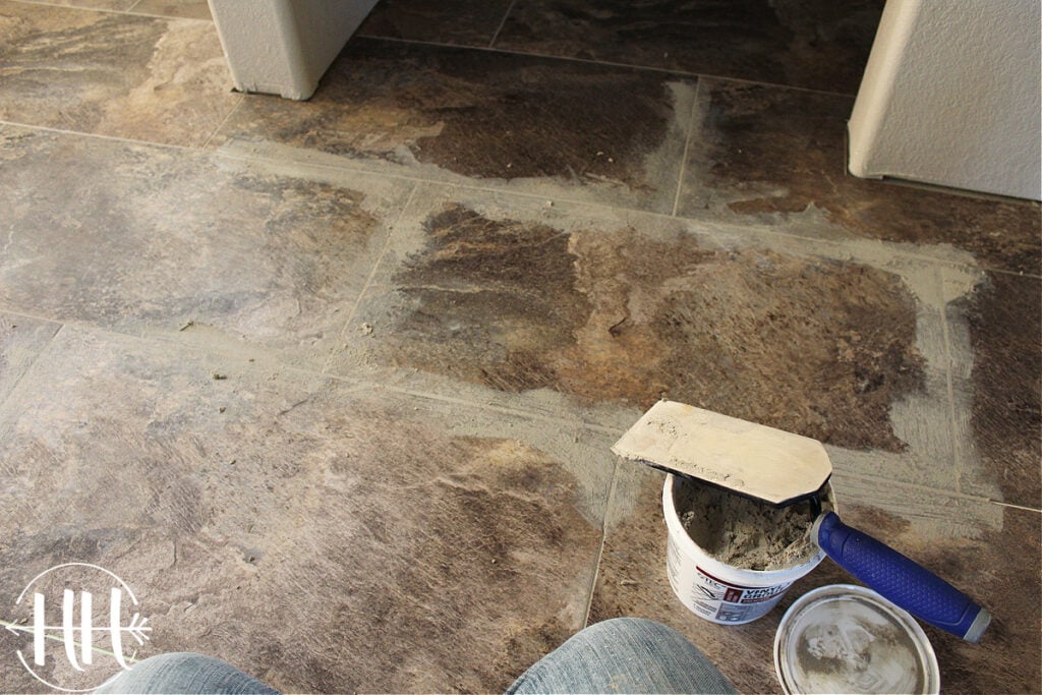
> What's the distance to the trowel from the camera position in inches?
31.7 inches
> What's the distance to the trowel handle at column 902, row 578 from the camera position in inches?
30.8 inches
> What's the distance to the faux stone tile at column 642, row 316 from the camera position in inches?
43.8 inches
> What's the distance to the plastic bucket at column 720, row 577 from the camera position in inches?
32.6 inches
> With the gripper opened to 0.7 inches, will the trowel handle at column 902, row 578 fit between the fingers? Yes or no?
no
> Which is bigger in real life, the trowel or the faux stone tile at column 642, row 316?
the faux stone tile
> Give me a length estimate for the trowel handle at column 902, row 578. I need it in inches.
5.3 inches
